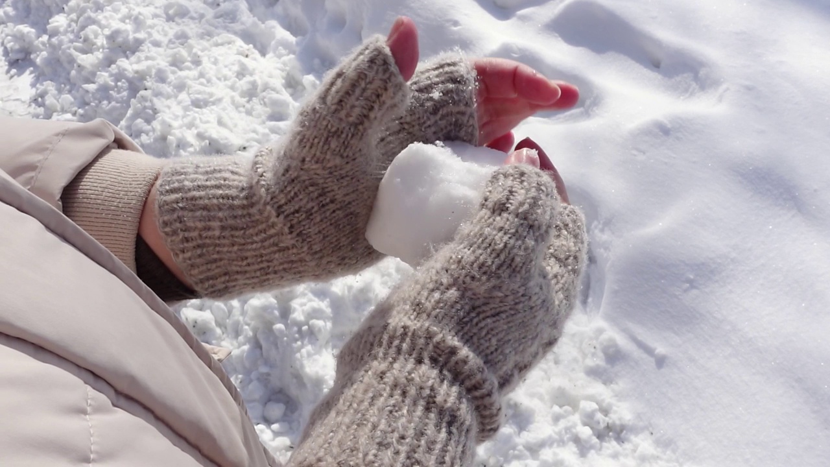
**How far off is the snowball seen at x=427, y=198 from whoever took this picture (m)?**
Close to 0.438 meters.

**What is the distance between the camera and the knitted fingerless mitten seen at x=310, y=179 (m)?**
Depth: 0.438 meters.

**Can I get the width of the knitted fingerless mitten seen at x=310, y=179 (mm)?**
Around 78 millimeters across.

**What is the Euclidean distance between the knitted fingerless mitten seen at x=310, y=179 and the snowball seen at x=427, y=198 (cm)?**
Straight line: 6.0 centimeters.

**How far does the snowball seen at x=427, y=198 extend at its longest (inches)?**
3.0 inches or so.

